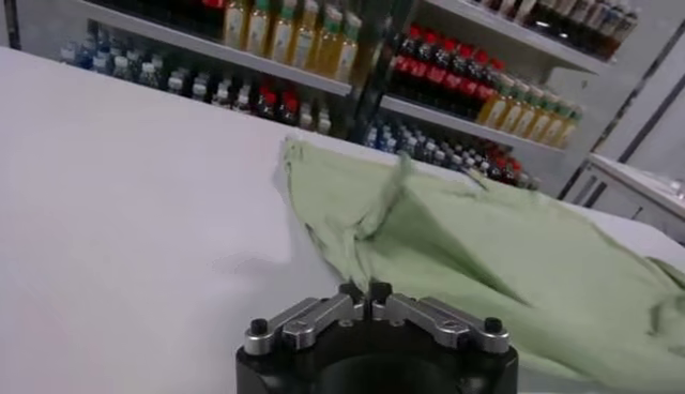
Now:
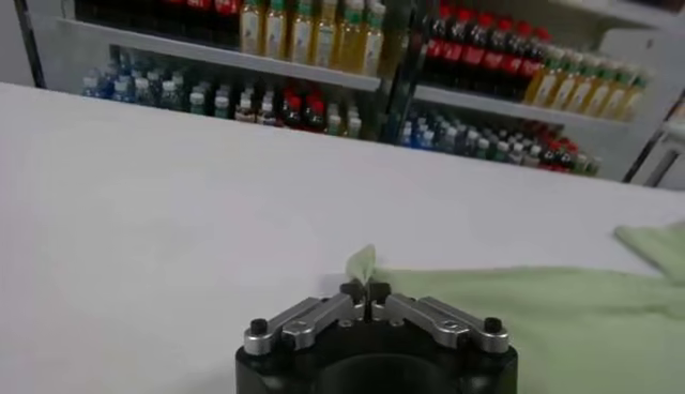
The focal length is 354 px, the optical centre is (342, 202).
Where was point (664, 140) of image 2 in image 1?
[588, 168]
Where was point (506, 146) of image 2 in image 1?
[460, 159]
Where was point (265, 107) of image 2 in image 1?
[241, 99]
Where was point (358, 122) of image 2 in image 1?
[327, 123]
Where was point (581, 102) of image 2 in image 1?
[526, 127]
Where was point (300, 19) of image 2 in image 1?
[282, 22]
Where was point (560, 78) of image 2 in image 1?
[509, 104]
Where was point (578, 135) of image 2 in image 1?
[522, 156]
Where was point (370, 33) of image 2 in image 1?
[346, 43]
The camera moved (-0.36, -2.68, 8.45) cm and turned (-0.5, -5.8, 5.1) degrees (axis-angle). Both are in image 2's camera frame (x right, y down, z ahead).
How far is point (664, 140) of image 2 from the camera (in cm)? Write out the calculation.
Match in image 1: (588, 168)
Lens distortion: small
Corrected for the turn = (588, 168) rotated by (0.5, 5.8, -5.1) degrees = (641, 137)
Shift in x = 641 - 664 = -23 px
Pixels from centre = 641 - 342 = 299 px
Depth = (focal length * move right - pixels from centre * move ahead) / shift = (354 * (-0.36) - 299 * 8.45) / (-23) = (-127.44 - 2526.55) / (-23) = -2653.99 / (-23) = 115.4 cm
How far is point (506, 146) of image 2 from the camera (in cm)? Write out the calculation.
Match in image 1: (460, 159)
Lens distortion: small
Corrected for the turn = (460, 159) rotated by (0.5, 5.8, -5.1) degrees = (497, 142)
Shift in x = 497 - 506 = -9 px, too small to triangulate
Estimated depth ~ 127.2 cm
